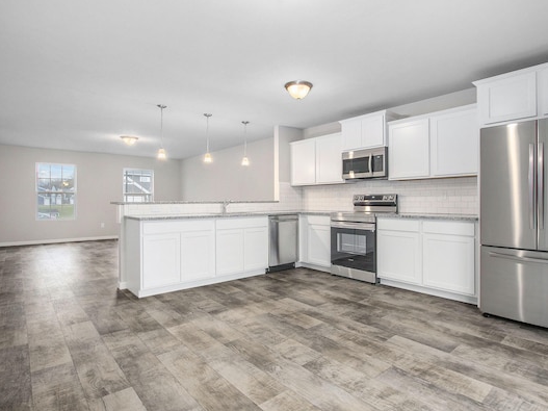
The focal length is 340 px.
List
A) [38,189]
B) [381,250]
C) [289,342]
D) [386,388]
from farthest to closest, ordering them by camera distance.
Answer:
[38,189] → [381,250] → [289,342] → [386,388]

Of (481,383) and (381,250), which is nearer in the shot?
(481,383)

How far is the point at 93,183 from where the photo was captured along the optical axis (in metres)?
9.84

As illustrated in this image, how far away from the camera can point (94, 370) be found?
234 centimetres

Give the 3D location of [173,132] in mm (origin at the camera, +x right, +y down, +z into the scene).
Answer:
(-2056, -1501, 7123)

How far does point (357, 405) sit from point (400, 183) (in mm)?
3461

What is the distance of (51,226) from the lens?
368 inches

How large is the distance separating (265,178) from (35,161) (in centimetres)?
610

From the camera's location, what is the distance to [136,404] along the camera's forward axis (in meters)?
1.93

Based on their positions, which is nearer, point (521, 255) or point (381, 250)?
point (521, 255)

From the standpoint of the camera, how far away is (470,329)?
284 cm

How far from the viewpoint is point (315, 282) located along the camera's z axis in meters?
4.61

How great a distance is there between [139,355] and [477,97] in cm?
382

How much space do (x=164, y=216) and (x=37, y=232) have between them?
6936mm

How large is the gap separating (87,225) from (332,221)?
7.68 m

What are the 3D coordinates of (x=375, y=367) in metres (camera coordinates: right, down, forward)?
(0.68, 1.08, 2.23)

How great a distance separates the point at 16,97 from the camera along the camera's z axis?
4.75 metres

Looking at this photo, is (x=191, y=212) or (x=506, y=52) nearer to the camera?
(x=506, y=52)

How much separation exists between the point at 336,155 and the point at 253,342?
3.36 meters

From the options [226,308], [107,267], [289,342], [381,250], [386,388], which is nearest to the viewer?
[386,388]

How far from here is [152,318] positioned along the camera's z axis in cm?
331

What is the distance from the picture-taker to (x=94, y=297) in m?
4.11

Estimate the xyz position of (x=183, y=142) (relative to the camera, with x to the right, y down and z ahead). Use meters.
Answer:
(-2.14, -1.52, 8.25)
